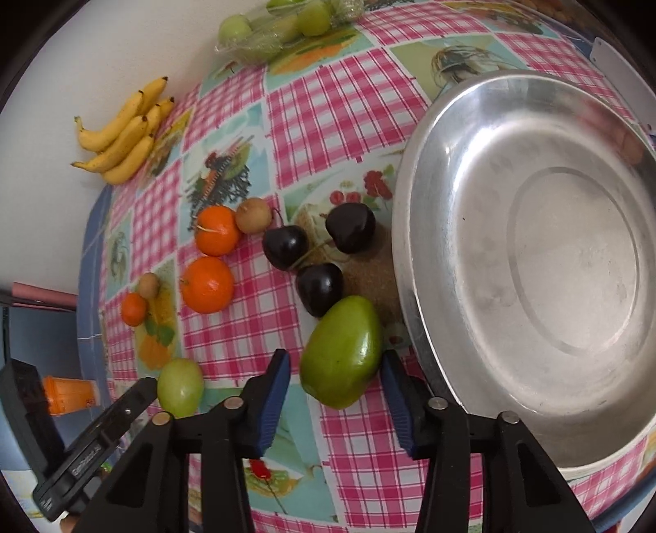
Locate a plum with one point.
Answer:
(319,287)

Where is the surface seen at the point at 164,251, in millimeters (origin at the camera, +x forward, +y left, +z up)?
(220, 177, 39)

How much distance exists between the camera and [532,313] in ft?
0.333

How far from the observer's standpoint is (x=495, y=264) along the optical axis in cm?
11.2

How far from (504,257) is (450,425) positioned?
0.304ft

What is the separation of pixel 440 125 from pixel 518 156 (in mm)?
60

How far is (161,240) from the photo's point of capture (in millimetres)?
226

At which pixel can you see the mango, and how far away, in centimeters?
[341, 350], 10.6 centimeters

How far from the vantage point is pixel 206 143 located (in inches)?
8.46

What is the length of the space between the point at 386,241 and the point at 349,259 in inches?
0.94

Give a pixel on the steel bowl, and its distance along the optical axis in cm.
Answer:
(413, 261), 9.9 cm

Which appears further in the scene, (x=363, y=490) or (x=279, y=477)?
(x=279, y=477)

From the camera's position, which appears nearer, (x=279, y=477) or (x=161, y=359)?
(x=279, y=477)

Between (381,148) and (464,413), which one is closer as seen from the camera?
(464,413)

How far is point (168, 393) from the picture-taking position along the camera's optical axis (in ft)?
0.470

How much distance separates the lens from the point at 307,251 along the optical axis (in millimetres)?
149

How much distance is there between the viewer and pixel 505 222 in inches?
4.37

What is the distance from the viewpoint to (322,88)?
0.543ft

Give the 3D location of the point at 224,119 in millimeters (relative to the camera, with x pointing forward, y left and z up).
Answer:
(209, 118, 183)

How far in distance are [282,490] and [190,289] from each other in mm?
162

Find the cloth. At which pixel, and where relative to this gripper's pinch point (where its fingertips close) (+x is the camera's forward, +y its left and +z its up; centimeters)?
(328, 102), offset (3.3, 0.5, 18.6)
